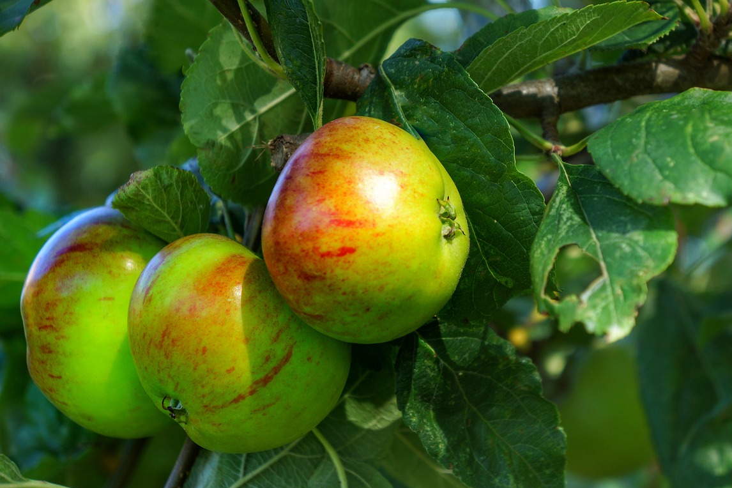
### how big is the green leaf at (x=471, y=170) lengthwise
Reply in plain English.
close to 3.4 in

### Compare the green apple at (x=89, y=323) with the fruit cluster and say which is bigger. Reply in plain English.
The fruit cluster is bigger.

### what's the real distance the green leaf at (x=471, y=170) to the fruit cluster at (x=246, y=303)
Reply in plain English.
Around 3.2 in, point to point.

